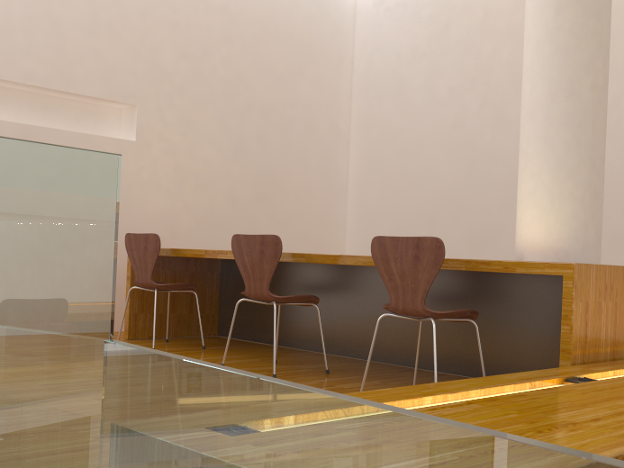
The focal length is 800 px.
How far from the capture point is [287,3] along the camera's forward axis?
269 inches

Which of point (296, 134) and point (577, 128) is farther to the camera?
point (296, 134)

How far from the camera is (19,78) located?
5.24 metres

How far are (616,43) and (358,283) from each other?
8.48ft

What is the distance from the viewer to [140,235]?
480cm

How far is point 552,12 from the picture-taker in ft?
13.0

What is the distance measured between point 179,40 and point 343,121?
6.00ft

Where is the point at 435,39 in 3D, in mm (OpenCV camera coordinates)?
(1035, -1633, 6724)

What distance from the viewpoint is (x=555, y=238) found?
3.91m

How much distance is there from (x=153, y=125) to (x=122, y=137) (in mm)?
249

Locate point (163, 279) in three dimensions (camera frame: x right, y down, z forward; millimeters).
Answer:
(-1002, 308, 5399)

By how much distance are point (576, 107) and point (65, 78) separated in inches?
133

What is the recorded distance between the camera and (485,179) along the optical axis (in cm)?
628

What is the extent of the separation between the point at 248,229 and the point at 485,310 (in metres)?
2.89

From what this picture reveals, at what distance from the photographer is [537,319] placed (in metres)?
3.86

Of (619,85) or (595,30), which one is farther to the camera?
(619,85)

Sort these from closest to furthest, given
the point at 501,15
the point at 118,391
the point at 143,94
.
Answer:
1. the point at 118,391
2. the point at 143,94
3. the point at 501,15

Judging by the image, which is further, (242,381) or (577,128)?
(577,128)

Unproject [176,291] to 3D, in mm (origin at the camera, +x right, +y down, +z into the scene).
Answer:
(-836, 355, 4948)

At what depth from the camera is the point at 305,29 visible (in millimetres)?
6988

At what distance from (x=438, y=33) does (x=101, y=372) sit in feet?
18.6

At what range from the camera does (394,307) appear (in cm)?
334

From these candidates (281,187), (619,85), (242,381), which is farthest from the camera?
(281,187)
